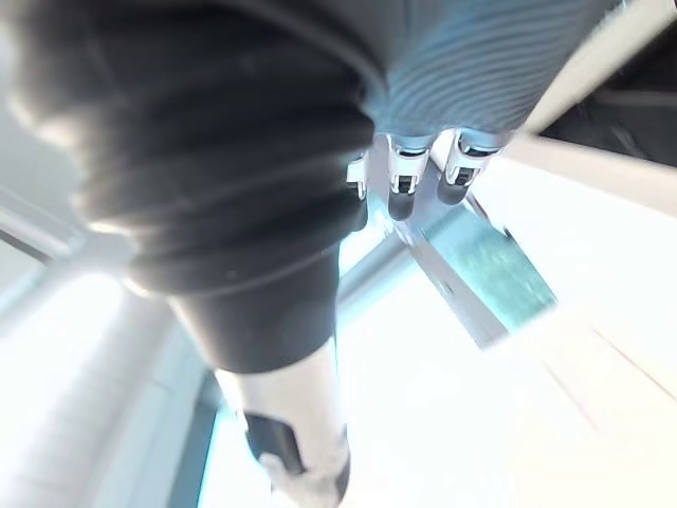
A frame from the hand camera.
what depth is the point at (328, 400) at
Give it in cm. About 7.2 cm
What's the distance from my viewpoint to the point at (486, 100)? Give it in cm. About 7.8 cm
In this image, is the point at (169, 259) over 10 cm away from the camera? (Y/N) N
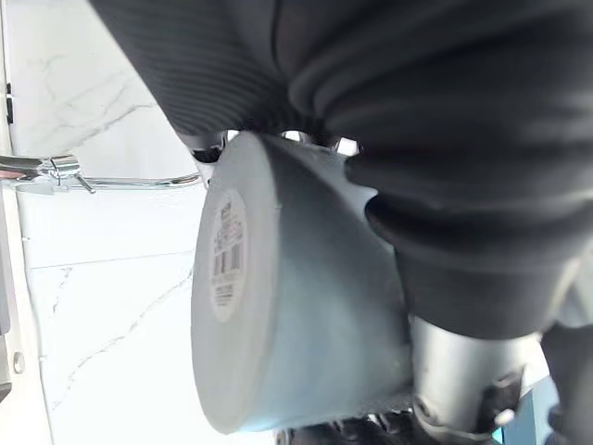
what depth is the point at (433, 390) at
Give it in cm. About 7.3 cm
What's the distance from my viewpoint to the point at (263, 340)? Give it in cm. About 7.2 cm
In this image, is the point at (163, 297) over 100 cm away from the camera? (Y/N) N
